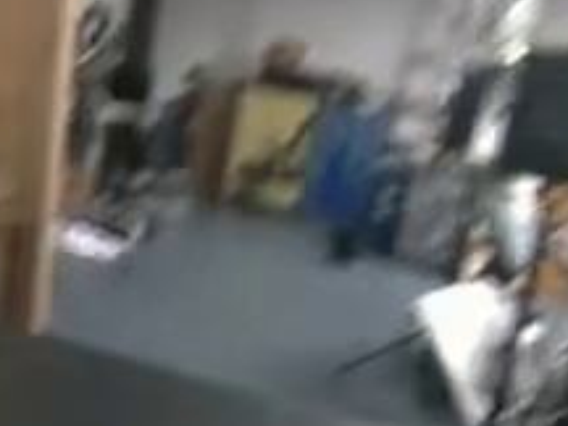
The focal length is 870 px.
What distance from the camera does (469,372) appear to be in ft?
8.456

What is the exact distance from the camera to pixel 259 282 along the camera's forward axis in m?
3.576

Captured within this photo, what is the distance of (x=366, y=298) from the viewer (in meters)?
3.688

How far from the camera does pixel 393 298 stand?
3772 millimetres

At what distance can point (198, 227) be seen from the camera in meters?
4.228

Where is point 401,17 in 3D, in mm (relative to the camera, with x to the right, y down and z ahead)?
(728, -1263, 5973)

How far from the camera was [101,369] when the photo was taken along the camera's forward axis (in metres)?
0.506

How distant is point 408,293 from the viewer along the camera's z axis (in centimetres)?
391.2

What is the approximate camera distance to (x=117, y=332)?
2740mm

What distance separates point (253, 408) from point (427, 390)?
2.419 metres

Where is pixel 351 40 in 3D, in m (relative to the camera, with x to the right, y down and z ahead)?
(0.415, -1.134, 6.036)

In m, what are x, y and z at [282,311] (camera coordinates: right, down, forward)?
(-0.014, 0.374, 3.299)

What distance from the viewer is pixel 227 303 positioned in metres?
3.264
